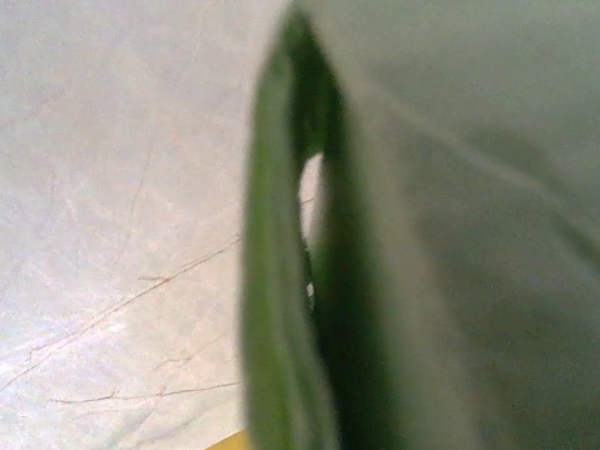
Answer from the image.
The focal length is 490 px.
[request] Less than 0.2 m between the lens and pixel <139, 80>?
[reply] Yep.
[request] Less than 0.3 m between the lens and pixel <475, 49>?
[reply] Yep.
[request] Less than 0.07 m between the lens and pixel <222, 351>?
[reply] Nope.
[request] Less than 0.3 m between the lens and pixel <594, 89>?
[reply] Yep.
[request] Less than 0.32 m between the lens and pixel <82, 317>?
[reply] Yep.
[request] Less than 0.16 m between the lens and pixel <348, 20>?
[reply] Yep.
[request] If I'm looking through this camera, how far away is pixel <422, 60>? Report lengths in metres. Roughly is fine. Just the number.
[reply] 0.13
